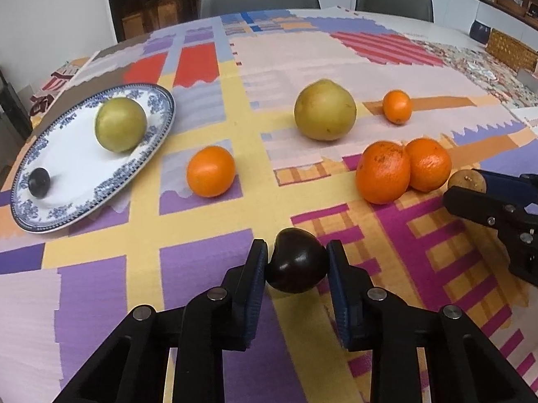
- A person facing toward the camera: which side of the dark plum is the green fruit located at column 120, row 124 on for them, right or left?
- right
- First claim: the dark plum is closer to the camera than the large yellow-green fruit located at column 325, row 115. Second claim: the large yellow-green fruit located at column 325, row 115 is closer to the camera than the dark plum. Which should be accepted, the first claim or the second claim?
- the first claim
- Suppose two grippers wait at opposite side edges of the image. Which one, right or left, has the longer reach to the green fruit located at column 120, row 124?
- right
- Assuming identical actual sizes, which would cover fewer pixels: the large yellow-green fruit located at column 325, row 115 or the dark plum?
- the large yellow-green fruit
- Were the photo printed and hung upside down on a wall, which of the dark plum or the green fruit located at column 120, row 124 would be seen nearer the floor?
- the green fruit
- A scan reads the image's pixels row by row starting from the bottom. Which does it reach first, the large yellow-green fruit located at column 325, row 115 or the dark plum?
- the dark plum
